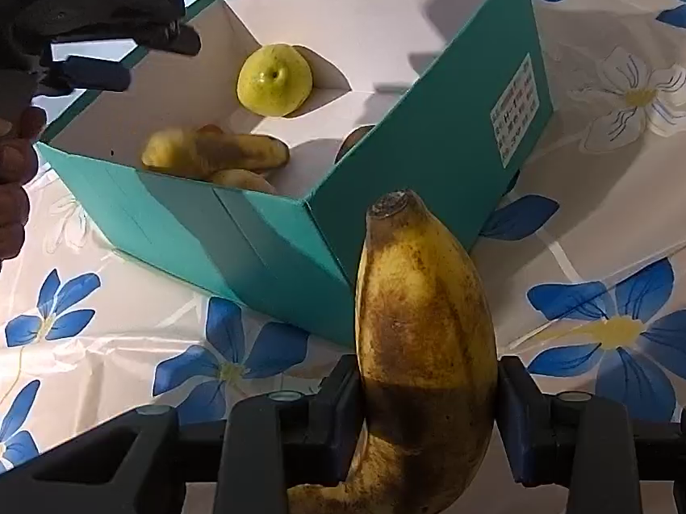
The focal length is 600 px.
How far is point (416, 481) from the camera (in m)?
0.116
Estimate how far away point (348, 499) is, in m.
0.122
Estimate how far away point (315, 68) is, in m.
0.488
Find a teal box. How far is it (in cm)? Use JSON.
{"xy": [475, 91], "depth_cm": 29.6}
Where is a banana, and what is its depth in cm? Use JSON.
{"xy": [426, 339], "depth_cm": 11.2}
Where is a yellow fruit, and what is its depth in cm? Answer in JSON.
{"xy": [273, 81], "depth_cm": 44.8}
